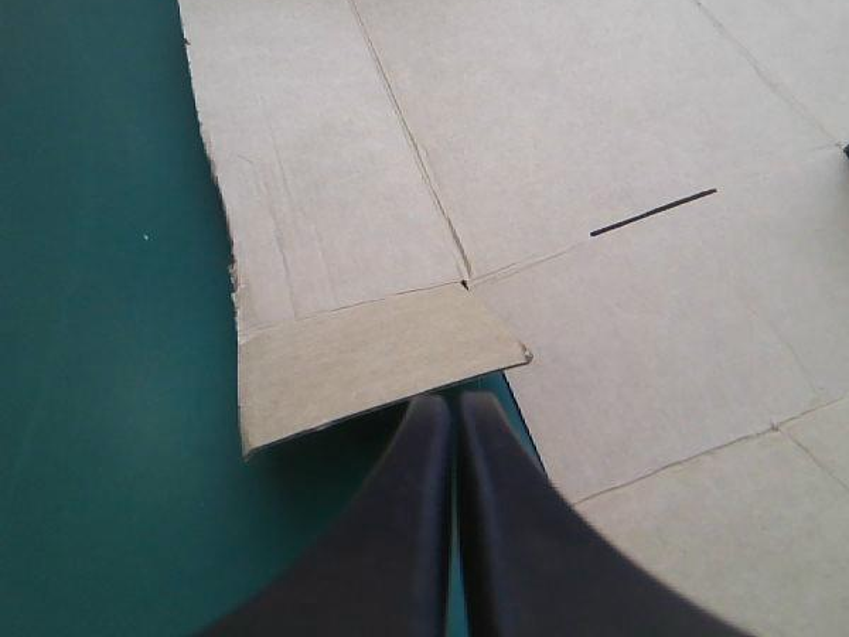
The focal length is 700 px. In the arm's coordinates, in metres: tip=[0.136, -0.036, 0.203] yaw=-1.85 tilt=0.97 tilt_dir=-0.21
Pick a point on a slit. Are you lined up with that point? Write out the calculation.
Slit: at (611, 227)
Going straight down, the gripper lands at: (499, 594)
Gap right in the image ≈ 0.059 m
Gap up in the image ≈ 0.145 m
Image right, in the arm's axes = (cos(yaw), sin(yaw)) = (cos(-1.85), sin(-1.85)) = (-0.276, -0.961)
Image up, in the arm's axes = (-sin(yaw), cos(yaw)) = (0.961, -0.276)
Move = gap right * image right + gap up * image up = 0.059 * (-0.276, -0.961) + 0.145 * (0.961, -0.276) = (0.123, -0.097) m
Target = tip + move = (0.136, -0.036) + (0.123, -0.097) = (0.259, -0.133) m
Distance to move = sqrt(0.123^2 + (-0.097)^2) = 0.157 m
Lined up (within 0.02 m)? 0.157 >= 0.02, so no
